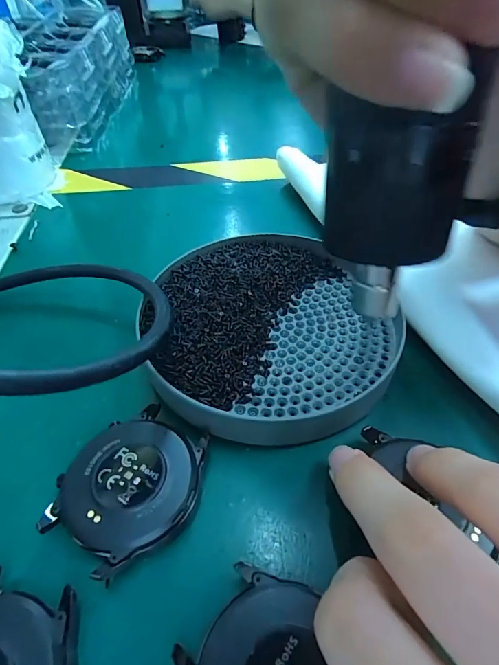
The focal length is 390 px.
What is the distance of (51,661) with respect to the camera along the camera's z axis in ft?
0.321

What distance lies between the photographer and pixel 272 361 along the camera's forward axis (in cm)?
16.6

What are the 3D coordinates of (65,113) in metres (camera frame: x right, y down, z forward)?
(-0.151, -0.181, 0.325)

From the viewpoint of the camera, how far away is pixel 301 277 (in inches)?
7.90

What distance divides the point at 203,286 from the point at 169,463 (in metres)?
0.085

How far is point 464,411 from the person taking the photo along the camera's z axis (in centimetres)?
15.8

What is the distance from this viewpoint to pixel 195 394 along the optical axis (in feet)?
0.494

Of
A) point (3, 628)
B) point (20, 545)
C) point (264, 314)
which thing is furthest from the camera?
point (264, 314)

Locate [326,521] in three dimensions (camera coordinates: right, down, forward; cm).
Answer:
(2.5, 6.2, 13.0)

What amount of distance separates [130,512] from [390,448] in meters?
0.088

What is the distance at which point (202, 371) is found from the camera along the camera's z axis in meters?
0.157

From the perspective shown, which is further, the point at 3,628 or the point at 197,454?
the point at 197,454

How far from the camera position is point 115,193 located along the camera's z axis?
0.963 feet

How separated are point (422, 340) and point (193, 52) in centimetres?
72.0

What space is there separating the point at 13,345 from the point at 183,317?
0.086m

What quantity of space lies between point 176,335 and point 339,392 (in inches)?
2.77

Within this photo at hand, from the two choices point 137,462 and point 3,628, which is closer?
point 3,628

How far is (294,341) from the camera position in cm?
17.5

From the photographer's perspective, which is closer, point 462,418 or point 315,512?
point 315,512

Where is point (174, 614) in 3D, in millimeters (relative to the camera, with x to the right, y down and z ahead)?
(-22, 81, 114)

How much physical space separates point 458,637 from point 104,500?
0.325 feet

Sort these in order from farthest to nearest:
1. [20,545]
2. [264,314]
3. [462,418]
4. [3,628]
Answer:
[264,314] > [462,418] > [20,545] > [3,628]

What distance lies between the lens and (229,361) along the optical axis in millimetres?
162
